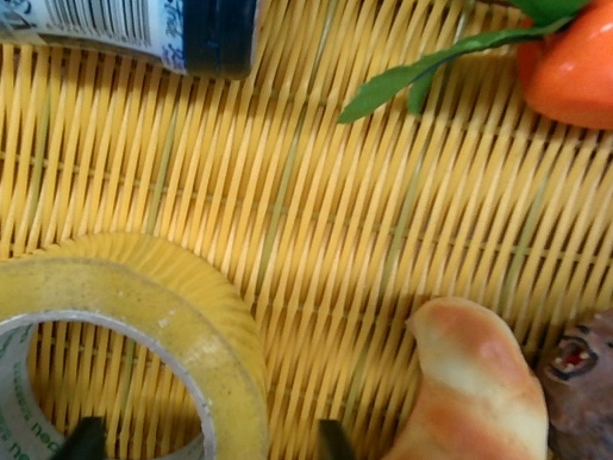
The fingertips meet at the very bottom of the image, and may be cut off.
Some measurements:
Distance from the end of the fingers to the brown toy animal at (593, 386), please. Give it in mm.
125 millimeters.
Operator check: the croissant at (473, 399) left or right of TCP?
Right.
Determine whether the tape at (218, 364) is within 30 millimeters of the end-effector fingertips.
No.
